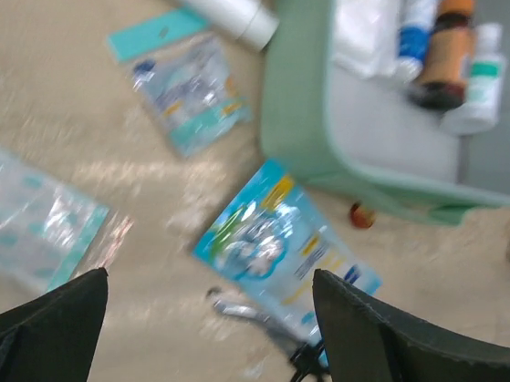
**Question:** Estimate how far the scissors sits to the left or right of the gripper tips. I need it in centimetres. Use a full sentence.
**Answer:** Measured left/right from the fingertips, the scissors sit 7.5cm to the right.

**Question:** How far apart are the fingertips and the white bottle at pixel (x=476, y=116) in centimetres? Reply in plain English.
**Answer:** Straight-line range from the fingertips to the white bottle at pixel (x=476, y=116): 32.8cm.

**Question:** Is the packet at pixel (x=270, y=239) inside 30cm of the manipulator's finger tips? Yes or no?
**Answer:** Yes

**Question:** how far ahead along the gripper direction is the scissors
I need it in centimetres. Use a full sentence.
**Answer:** In the pointing direction, the distance still to close between the jaws and the scissors is 3.6cm.

